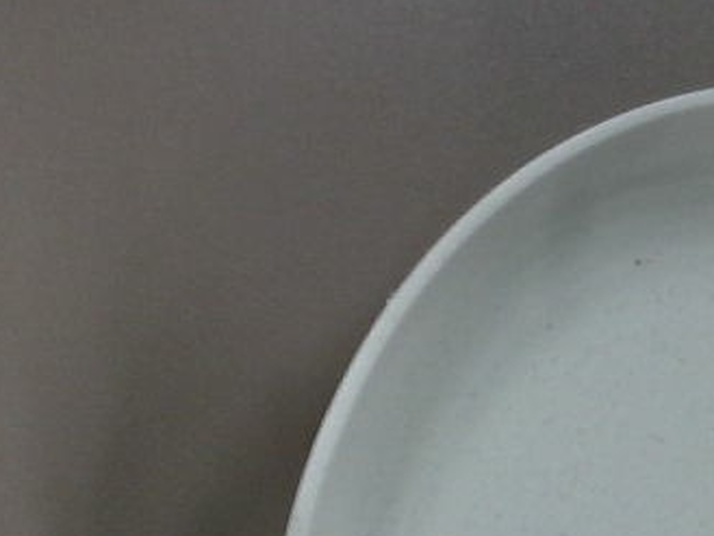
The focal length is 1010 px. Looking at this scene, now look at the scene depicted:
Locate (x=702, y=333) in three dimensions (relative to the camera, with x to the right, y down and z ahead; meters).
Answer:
(0.068, 0.013, 0.202)

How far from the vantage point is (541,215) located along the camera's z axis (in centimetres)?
18.0

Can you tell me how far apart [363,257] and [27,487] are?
72mm

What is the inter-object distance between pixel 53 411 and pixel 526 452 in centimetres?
8.6

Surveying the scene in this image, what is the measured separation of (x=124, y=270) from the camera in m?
0.17

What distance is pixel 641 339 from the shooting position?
0.649 ft

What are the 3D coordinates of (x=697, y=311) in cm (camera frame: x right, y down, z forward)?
(6.7, 0.9, 20.3)

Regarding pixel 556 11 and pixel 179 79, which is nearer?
pixel 179 79

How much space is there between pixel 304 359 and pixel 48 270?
1.87 inches

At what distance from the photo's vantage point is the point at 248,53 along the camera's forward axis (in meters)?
0.18

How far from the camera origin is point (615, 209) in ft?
0.64

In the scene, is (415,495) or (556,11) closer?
(415,495)

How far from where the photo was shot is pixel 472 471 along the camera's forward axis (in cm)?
18.4

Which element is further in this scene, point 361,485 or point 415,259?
point 415,259

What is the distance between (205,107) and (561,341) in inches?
3.12

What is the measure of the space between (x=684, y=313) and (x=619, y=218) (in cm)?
2.4

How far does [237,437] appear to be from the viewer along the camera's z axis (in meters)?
0.18

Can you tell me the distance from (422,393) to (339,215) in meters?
0.04

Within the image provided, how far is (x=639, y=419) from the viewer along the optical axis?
0.642ft

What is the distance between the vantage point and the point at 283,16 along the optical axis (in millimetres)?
188

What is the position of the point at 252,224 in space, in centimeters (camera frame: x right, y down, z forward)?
(-1.9, -0.8, 18.1)
